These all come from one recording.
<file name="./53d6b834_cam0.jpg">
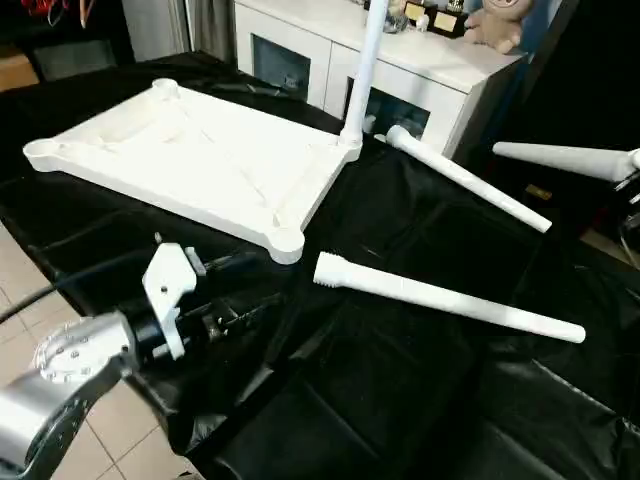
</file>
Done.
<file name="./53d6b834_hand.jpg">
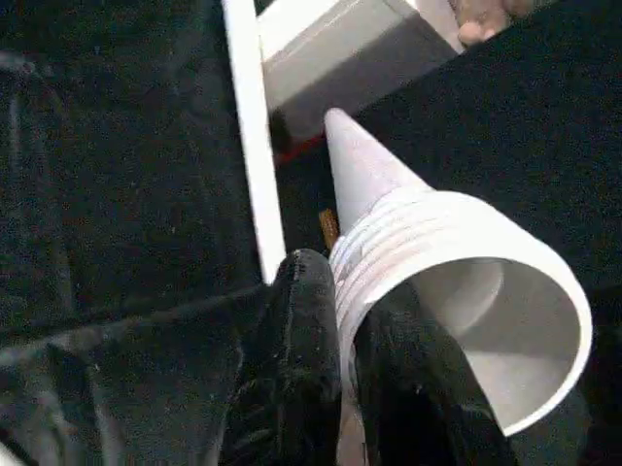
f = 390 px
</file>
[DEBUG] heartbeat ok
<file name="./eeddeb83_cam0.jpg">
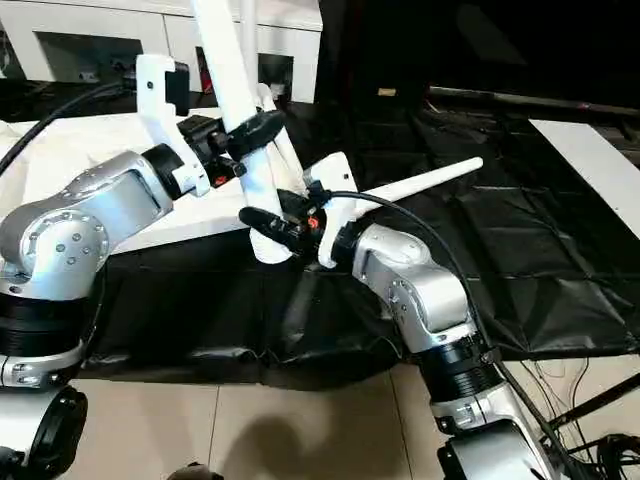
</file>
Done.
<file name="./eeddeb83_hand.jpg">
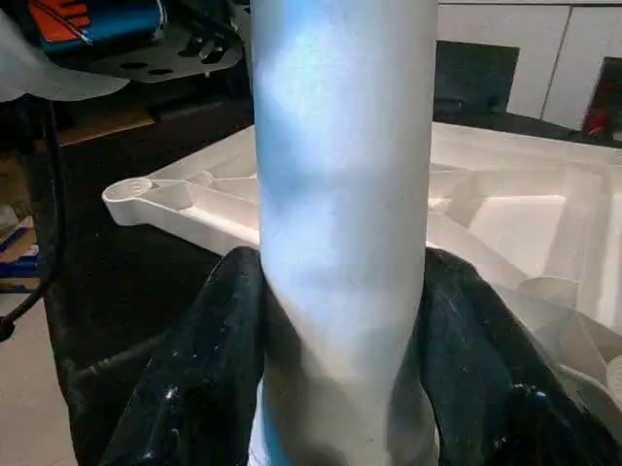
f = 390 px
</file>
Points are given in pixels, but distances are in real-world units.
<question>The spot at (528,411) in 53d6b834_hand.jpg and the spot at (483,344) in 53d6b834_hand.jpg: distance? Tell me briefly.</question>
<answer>That's roughly 0.024 m.</answer>
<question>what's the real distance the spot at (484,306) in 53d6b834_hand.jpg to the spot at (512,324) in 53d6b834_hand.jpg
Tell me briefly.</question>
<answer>0.011 m</answer>
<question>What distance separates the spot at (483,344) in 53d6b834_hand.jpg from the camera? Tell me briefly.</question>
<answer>About 0.135 m from the camera.</answer>
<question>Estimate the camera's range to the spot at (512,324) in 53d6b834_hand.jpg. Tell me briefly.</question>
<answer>0.129 m or so.</answer>
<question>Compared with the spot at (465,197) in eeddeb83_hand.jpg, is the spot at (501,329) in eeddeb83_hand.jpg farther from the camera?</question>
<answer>Nope.</answer>
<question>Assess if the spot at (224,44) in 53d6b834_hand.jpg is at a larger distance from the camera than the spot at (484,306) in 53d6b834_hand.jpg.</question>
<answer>Yep.</answer>
